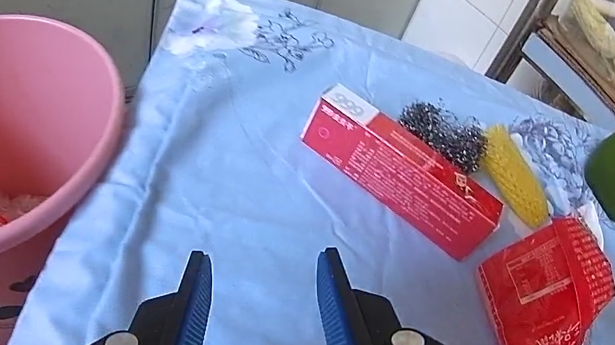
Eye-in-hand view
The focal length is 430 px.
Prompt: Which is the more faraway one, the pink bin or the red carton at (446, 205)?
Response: the pink bin

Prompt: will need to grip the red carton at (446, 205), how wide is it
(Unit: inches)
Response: approximately 1.8 inches

